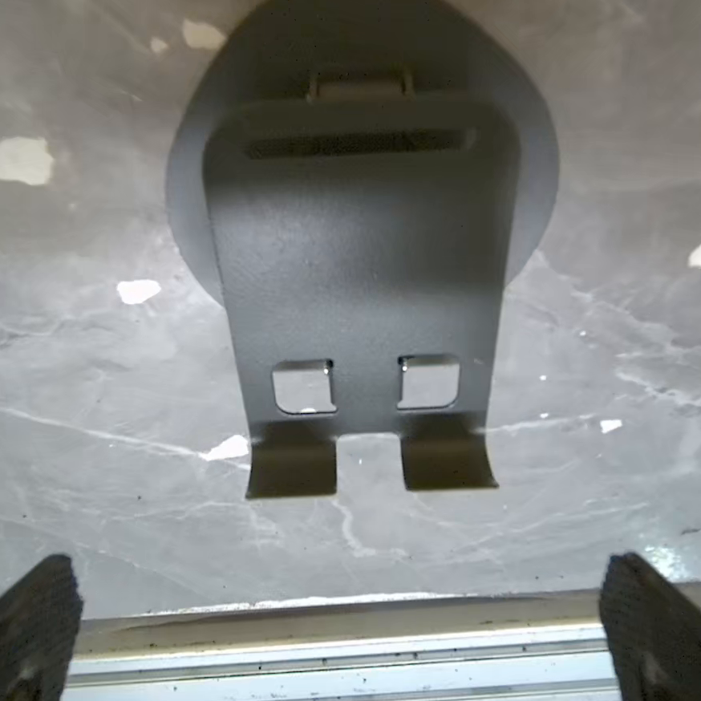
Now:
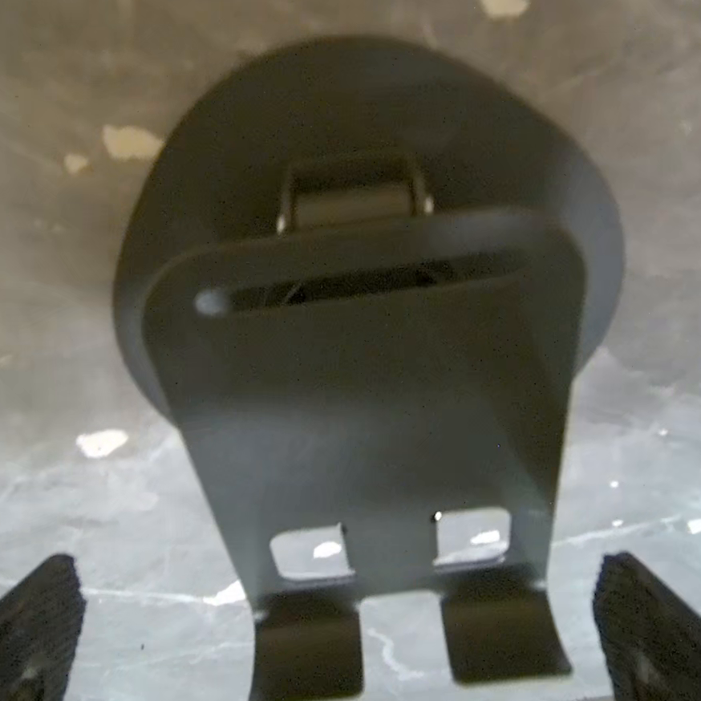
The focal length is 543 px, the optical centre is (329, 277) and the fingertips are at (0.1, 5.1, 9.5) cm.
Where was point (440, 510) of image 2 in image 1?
[407, 357]
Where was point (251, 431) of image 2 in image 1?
[269, 264]
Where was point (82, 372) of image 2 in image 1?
[133, 225]
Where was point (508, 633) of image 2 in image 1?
[449, 458]
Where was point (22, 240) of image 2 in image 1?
[107, 104]
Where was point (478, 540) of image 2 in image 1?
[434, 389]
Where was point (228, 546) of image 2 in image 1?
[237, 377]
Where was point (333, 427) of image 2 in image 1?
[332, 267]
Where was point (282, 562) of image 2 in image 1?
[280, 394]
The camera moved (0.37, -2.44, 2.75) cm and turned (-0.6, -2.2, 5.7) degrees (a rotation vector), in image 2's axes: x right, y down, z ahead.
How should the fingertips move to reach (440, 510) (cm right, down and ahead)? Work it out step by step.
Same point in image 1: (407, 357)
Lens distortion: small
Without the rotation = (407, 357) rotated by (0.6, 2.2, -5.7) degrees = (436, 342)
Shift in y = 342 - 510 = -168 px
Pixels from centre = 342 - 277 = 65 px
Depth = (focal length * move down - pixels from centre * move ahead) / shift = (543 * (-2.44) - 65 * 2.75) / (-168) = (-1324.92 - 178.75) / (-168) = -1503.67 / (-168) = 9.0 cm
Right of the camera: about 1.8 cm
Down from the camera: about 3.6 cm
Offset = (right, down, depth) - fingertips = (1.8, 3.6, 9.0) - (0.1, 5.1, 9.5) = (1.7, -1.5, -0.5) cm
Would the fingertips close on that exact spot? maybe
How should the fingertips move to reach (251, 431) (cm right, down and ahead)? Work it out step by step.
Same point in image 1: (269, 264)
Lens distortion: small
Without the rotation = (269, 264) rotated by (0.6, 2.2, -5.7) degrees = (289, 263)
Shift in y = 263 - 431 = -168 px
Pixels from centre = 263 - 277 = -14 px
Depth = (focal length * move down - pixels from centre * move ahead) / shift = (543 * (-2.44) - (-14) * 2.75) / (-168) = (-1324.92 - (-38.5)) / (-168) = -1286.42 / (-168) = 7.7 cm
Right of the camera: about -1.1 cm
Down from the camera: about 2.0 cm
Offset = (right, down, depth) - fingertips = (-1.1, 2.0, 7.7) - (0.1, 5.1, 9.5) = (-1.2, -3.1, -1.8) cm
Would the fingertips close on that exact spot? no
